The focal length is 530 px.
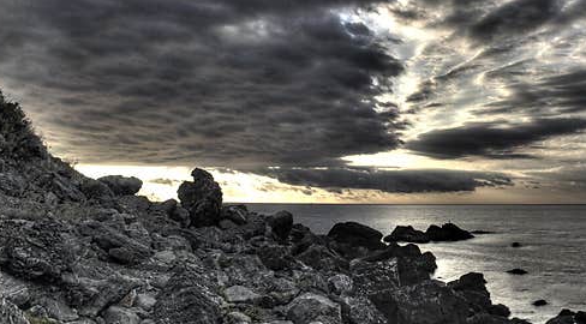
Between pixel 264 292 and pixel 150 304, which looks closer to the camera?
pixel 150 304

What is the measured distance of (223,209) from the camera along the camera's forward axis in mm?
25583

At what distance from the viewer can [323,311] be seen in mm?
12053

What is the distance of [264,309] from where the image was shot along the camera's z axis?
40.5 feet

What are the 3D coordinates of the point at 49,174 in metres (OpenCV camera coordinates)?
(-8.13, 0.44, 18.33)

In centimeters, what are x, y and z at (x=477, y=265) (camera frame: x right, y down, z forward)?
(2284, 1284, 6432)

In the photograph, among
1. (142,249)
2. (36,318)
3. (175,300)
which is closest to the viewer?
(36,318)

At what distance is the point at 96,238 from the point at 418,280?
10522mm

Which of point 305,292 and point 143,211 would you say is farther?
point 143,211

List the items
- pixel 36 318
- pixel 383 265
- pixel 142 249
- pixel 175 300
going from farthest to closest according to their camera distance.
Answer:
pixel 383 265, pixel 142 249, pixel 175 300, pixel 36 318

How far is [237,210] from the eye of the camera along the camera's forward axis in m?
26.6

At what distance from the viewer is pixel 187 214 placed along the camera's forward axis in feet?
72.3

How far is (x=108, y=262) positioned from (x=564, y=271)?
5567 centimetres

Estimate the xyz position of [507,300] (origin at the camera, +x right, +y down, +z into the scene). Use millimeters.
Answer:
(17015, 10989, 41044)

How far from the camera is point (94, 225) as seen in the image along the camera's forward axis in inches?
541

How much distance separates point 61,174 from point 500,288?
130 feet

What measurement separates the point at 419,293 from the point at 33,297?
10.3 metres

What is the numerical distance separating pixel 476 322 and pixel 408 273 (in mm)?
4119

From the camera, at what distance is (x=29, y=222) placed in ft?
37.0

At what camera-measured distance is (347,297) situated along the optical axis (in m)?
14.6

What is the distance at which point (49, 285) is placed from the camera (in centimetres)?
968

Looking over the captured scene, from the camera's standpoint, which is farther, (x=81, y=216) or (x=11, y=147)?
(x=11, y=147)

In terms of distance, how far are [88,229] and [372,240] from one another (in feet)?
159
